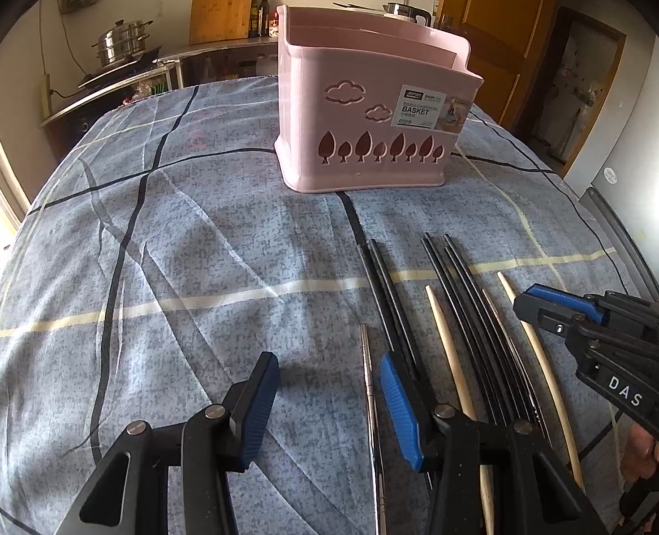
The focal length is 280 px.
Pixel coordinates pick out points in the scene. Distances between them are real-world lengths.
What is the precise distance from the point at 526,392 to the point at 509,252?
0.112 m

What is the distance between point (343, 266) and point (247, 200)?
3.32 inches

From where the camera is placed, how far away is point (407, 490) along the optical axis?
9.0 centimetres

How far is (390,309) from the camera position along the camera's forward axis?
0.481 feet

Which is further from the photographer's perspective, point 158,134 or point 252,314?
point 158,134

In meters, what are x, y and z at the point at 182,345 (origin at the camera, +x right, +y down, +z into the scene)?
(-0.074, 0.038, 0.121)

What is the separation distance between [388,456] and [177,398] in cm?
10.2

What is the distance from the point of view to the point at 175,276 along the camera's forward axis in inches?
5.69

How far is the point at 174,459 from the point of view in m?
0.056

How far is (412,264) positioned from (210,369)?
5.13 inches

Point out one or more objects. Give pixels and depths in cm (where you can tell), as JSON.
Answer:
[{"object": "wooden cutting board", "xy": [220, 7]}, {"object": "steel pot", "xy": [122, 41]}, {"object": "pink chopstick basket", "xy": [370, 108], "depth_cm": 16.2}, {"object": "metal chopstick", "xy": [368, 377], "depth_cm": 12.3}]

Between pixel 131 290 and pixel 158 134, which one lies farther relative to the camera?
pixel 158 134

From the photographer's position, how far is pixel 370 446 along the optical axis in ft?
0.338

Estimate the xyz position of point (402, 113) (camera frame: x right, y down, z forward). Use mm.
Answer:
(51, -110, 169)

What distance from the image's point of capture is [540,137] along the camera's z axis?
91.77 inches

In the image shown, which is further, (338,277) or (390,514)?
(338,277)

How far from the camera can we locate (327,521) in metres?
0.079

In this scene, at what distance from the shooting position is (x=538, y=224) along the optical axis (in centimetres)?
21.6
